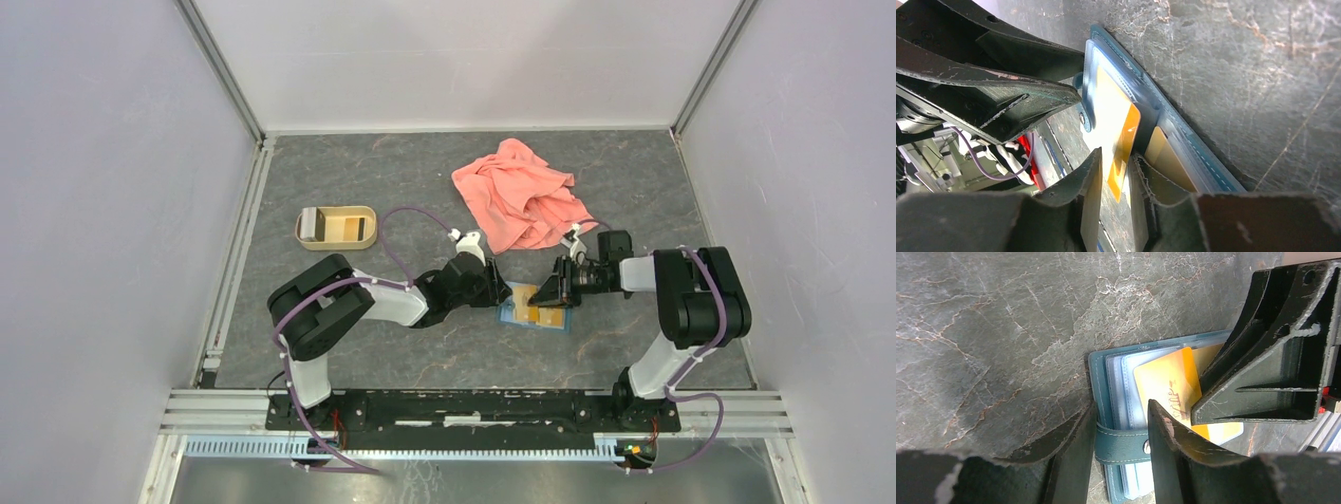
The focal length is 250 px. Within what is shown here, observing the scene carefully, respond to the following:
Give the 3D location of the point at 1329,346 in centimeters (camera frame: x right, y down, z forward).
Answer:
(12.7, -1.9, 14.3)

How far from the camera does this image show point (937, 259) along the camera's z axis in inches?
4.16

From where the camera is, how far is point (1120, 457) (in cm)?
14.9

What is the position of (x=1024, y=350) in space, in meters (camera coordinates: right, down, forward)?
(-0.049, -0.015, 0.129)

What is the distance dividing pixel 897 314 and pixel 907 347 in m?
0.01

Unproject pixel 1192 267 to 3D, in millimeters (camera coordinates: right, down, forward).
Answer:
(60, -91, 198)

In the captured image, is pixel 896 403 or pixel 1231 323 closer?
pixel 896 403

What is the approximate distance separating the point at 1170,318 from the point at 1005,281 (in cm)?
11.8

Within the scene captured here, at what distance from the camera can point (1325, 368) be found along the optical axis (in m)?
0.15

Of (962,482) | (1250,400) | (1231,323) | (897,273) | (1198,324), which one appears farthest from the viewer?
(1231,323)

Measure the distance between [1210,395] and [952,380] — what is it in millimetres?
149

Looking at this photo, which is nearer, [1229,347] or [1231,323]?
[1229,347]

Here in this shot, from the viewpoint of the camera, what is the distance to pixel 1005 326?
12.3 cm

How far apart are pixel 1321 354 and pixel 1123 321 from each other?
0.409 ft

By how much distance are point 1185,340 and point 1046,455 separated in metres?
0.15

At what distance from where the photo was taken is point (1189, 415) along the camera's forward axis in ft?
0.59

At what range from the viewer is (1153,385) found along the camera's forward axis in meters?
0.16

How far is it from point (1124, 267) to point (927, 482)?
158 mm

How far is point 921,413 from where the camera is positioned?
106 millimetres

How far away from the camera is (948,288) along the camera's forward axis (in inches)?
4.27

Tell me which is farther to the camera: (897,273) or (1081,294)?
(1081,294)

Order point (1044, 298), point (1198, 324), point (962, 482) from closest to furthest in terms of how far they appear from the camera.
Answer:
1. point (962, 482)
2. point (1044, 298)
3. point (1198, 324)

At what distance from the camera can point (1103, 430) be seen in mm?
148
